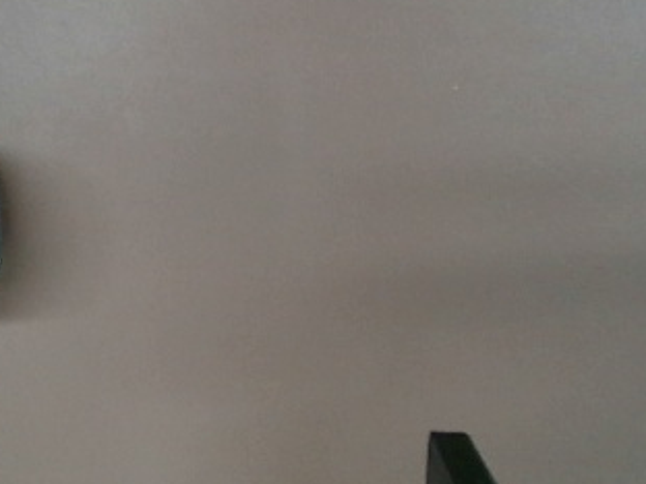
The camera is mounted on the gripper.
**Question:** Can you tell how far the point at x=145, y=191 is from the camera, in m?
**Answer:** 0.643 meters

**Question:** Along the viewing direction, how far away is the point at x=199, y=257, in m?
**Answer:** 0.657 meters

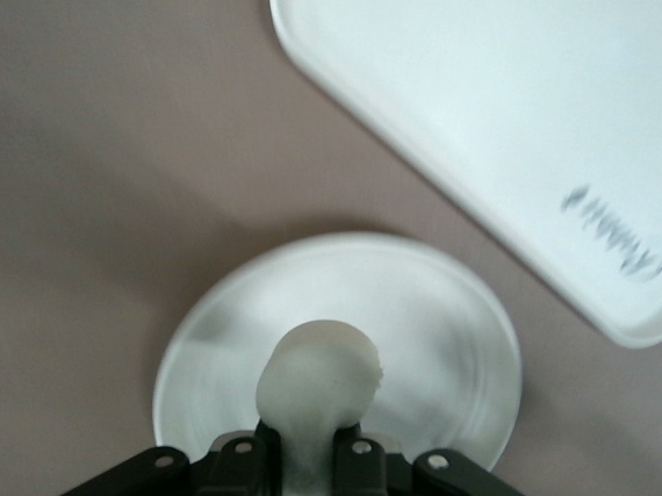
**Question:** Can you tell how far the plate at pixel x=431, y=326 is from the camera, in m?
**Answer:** 0.253 meters

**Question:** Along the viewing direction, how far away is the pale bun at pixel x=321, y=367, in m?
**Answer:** 0.122 meters

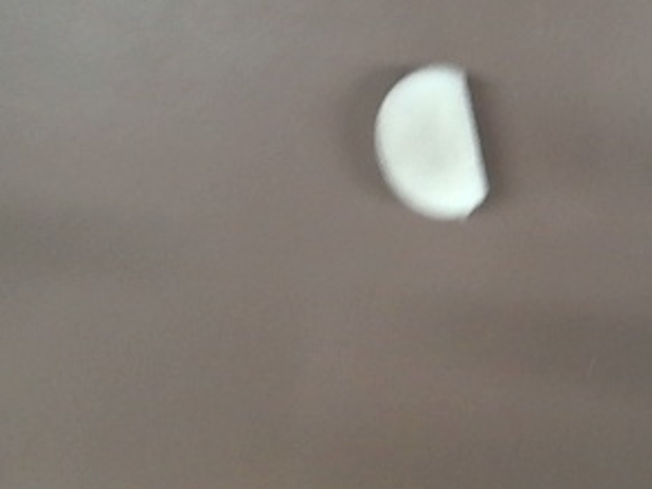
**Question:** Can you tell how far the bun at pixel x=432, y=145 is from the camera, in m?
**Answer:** 0.362 meters

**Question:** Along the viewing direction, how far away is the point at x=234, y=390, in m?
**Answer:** 0.430 meters

